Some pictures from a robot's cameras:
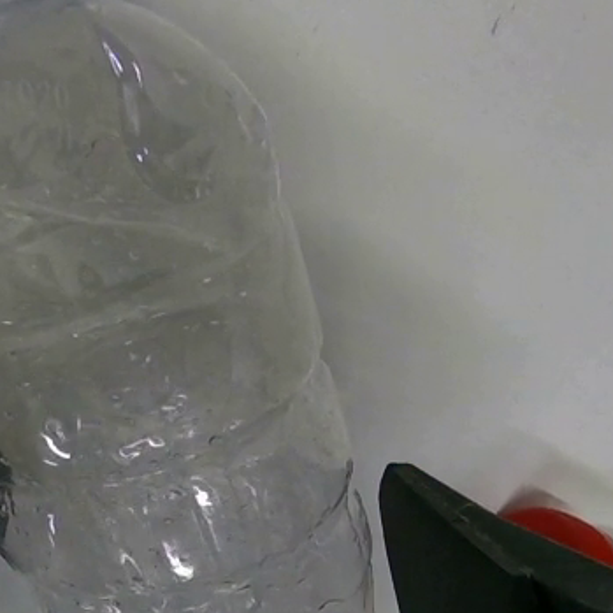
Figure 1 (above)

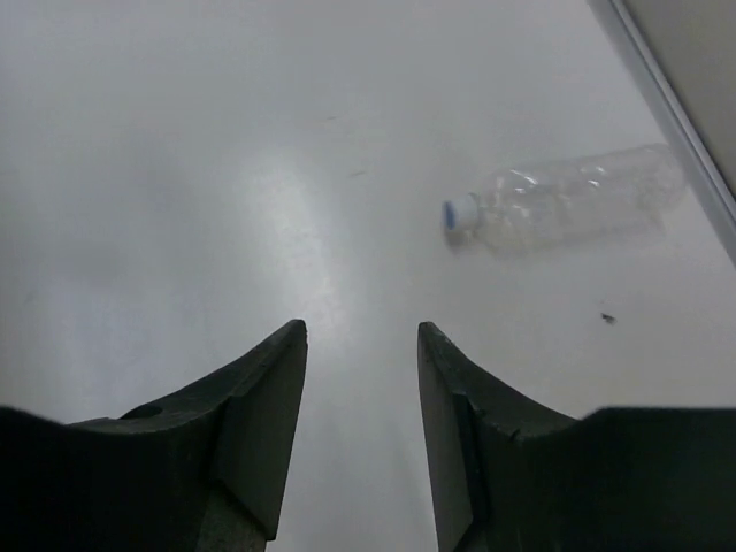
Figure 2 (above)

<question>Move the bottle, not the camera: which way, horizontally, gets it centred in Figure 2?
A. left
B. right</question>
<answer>A.</answer>
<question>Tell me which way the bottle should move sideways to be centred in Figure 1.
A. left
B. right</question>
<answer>B.</answer>
